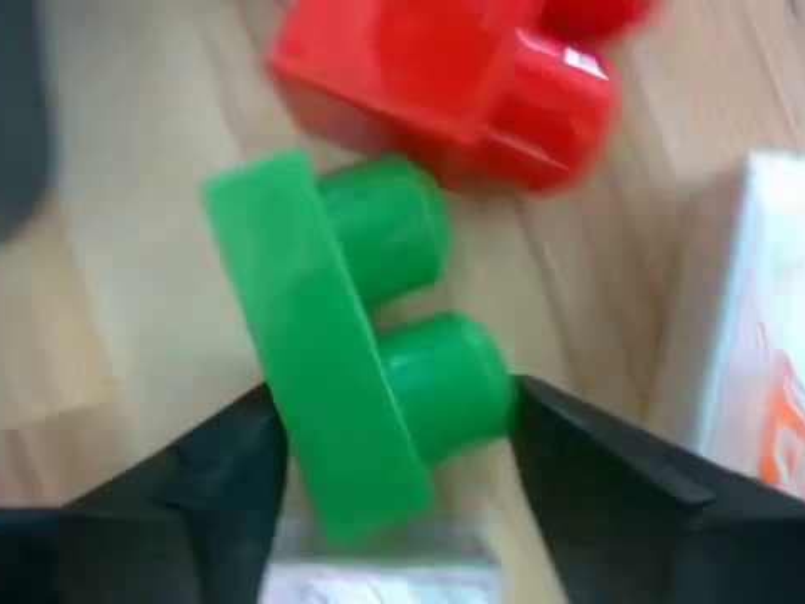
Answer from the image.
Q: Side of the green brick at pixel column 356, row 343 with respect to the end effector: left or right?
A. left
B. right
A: A
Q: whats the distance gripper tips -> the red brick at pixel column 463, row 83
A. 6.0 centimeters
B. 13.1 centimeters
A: A
